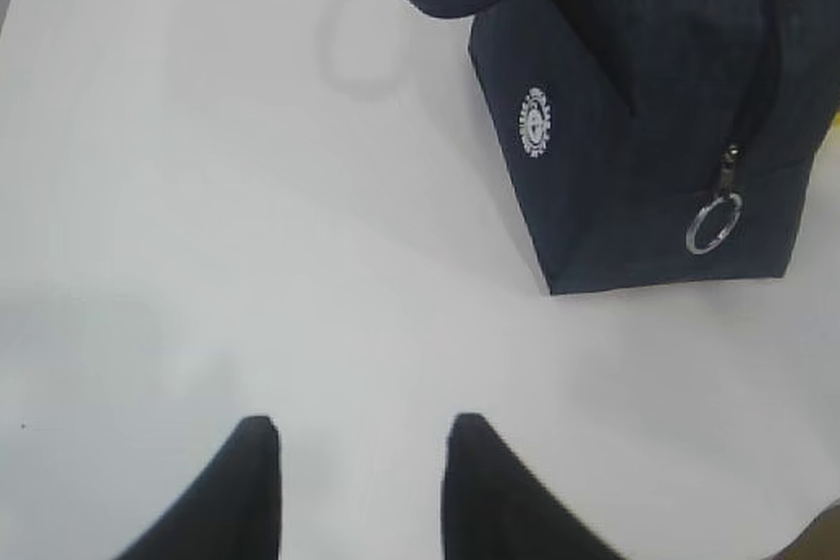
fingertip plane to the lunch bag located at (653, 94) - 21.3 centimeters
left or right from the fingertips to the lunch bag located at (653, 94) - Right
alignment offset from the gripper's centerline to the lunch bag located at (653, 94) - Right: 11.5 centimeters, up: 2.5 centimeters
